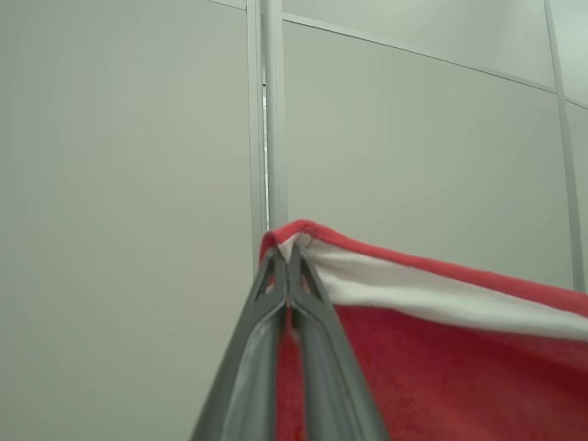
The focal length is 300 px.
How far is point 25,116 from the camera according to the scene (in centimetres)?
45.1

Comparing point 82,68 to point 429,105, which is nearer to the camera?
point 82,68

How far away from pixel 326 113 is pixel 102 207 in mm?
473

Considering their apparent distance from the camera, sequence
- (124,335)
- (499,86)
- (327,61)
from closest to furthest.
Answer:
(124,335)
(327,61)
(499,86)

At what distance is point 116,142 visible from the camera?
1.641 ft

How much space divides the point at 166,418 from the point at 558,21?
64.22 inches

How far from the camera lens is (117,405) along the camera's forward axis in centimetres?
44.7

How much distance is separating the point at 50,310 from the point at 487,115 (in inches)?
43.71

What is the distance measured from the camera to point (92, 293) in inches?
17.94

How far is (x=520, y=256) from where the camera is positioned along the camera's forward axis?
86.9cm

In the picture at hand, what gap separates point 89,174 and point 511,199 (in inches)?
41.18

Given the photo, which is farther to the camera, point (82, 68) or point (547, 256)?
point (547, 256)

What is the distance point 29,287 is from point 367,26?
2.804ft

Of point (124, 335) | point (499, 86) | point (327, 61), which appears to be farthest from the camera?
point (499, 86)

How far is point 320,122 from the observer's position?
0.657 meters

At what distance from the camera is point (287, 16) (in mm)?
652

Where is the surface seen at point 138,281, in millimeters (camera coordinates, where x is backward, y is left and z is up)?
(-485, 256, -101)

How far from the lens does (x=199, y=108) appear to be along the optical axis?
0.566 m

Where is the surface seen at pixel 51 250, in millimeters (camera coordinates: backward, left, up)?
(-442, 368, -46)

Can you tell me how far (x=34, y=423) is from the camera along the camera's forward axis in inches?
15.75

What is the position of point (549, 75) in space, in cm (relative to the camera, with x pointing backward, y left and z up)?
(-101.3, -87.5, 49.8)

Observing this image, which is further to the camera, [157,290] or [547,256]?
[547,256]

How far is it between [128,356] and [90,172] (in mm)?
302
